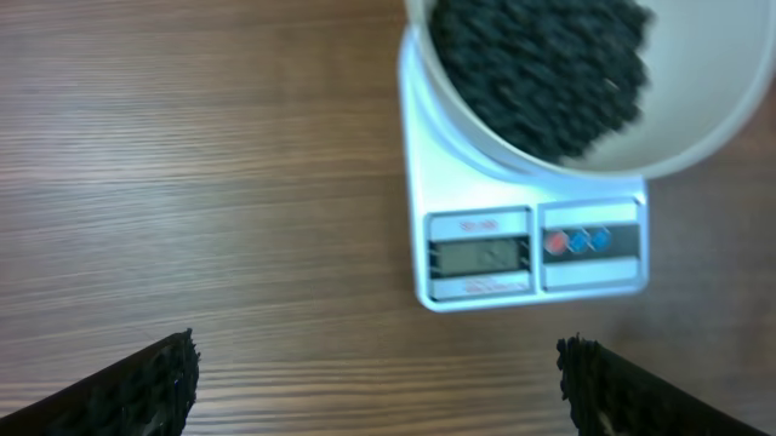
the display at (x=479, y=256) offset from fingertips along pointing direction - 14 centimetres.
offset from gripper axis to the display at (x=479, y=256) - 6 centimetres right / 6 centimetres down.
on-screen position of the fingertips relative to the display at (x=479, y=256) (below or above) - Below.
